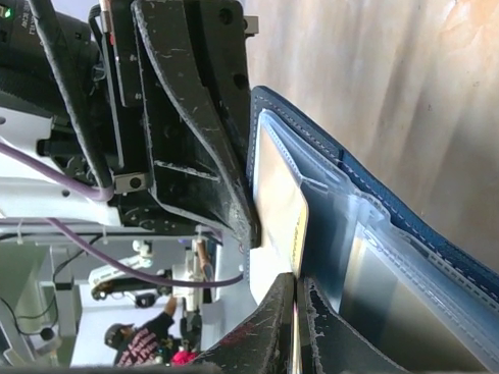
<question>From fingertips to the card holder at pixel column 448, row 269, what's the distance? Report lengths in inches. No need to be exact. Number only.</question>
<answer>2</answer>
